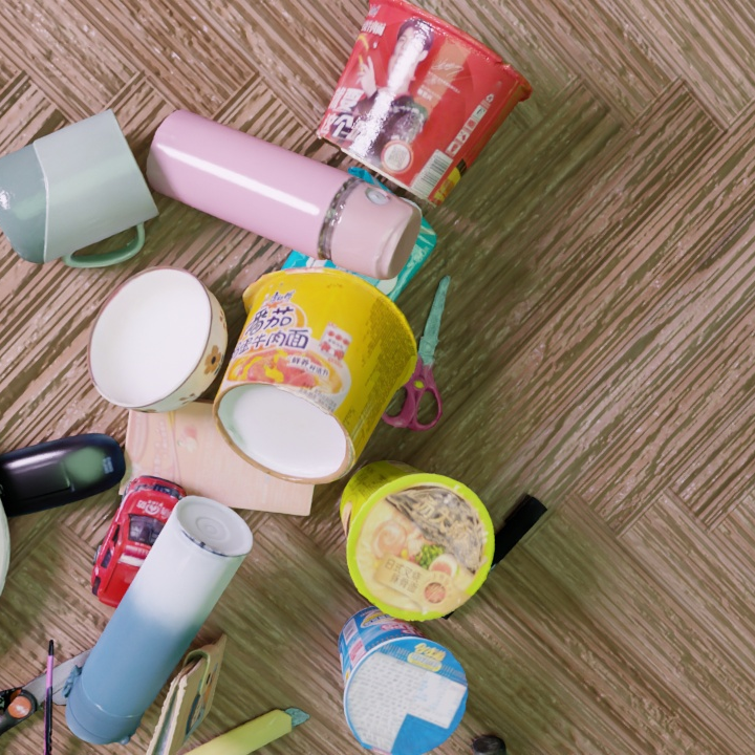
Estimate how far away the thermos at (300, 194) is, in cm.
70.3
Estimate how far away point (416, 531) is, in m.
0.709
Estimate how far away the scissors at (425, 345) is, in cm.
80.1
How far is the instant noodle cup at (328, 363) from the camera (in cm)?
70.9
